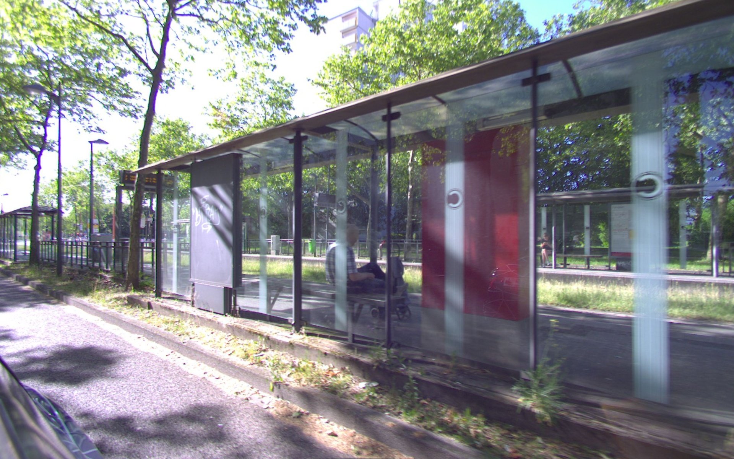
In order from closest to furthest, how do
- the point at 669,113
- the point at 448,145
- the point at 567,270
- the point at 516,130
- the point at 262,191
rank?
the point at 669,113 → the point at 516,130 → the point at 448,145 → the point at 262,191 → the point at 567,270

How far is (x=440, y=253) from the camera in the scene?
3.39m

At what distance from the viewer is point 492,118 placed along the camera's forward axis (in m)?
3.09

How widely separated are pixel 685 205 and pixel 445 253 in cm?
164

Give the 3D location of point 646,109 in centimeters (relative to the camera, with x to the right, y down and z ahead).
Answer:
(171, -69, 229)

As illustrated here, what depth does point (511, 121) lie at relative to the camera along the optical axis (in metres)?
2.98

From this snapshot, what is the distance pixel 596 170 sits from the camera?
34.6m

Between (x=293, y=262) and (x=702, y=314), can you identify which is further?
(x=702, y=314)

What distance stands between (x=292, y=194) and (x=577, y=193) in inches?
1286

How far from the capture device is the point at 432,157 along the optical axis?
351 centimetres

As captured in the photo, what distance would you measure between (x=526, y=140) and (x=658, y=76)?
85cm

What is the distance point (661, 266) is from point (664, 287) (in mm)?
121

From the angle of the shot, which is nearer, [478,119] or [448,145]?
[478,119]

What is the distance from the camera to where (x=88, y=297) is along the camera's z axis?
323 inches

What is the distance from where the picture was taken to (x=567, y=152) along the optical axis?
2609 cm

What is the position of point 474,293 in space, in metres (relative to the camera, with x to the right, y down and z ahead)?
(2.67, 1.51, 9.00)

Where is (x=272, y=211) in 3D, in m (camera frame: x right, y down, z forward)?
(-1.17, -0.21, 5.01)

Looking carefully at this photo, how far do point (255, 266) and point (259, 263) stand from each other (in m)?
0.10

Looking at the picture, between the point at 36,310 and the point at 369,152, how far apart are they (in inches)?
297

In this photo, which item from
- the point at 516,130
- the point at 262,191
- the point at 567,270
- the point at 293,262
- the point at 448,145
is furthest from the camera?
the point at 567,270

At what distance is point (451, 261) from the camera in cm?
323

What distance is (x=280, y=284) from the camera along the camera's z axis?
849 cm

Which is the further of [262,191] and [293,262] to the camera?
[262,191]
